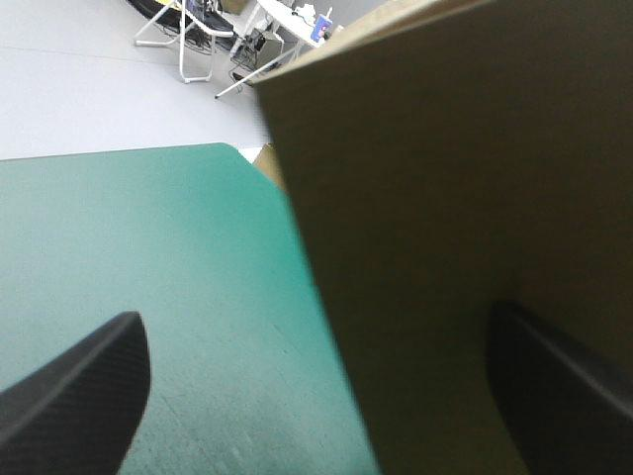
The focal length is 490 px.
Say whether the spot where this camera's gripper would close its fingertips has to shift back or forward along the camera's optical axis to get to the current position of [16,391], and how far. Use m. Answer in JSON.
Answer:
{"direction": "back", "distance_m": 0.037}

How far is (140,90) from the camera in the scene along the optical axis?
2.628m

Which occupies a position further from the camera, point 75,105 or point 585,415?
point 75,105

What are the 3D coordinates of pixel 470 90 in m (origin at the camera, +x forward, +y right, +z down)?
(0.103, 0.033, -0.026)

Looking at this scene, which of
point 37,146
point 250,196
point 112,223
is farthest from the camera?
point 37,146

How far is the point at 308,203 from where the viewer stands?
11.9cm

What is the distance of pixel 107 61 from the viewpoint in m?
2.676

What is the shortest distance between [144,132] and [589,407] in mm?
2414

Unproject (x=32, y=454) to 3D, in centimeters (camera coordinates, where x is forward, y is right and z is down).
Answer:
(7.3, -4.2, 3.6)

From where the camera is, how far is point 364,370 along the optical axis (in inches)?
5.26

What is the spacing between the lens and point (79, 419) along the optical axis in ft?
0.290

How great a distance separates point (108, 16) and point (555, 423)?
3660 millimetres

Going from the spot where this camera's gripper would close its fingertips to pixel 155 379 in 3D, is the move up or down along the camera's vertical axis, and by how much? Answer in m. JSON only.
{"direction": "down", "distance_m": 0.125}

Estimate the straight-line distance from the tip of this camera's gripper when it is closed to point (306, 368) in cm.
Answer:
49.5

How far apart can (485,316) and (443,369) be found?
0.064 ft

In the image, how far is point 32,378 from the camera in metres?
0.085

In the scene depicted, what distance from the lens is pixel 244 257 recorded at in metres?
0.697

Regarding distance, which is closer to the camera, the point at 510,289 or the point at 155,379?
the point at 510,289

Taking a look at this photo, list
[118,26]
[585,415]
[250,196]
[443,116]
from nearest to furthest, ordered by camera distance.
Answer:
[585,415], [443,116], [250,196], [118,26]

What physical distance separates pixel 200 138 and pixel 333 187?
8.375 ft

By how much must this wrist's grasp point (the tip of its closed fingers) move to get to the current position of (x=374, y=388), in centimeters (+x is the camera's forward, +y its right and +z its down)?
(1.5, 1.5, 1.7)

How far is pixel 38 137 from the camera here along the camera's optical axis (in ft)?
6.055

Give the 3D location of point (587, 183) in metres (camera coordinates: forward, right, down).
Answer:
(0.105, 0.059, -0.006)

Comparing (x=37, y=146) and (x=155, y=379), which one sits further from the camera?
(x=37, y=146)

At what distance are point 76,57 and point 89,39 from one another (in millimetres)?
321

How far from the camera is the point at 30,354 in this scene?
427mm
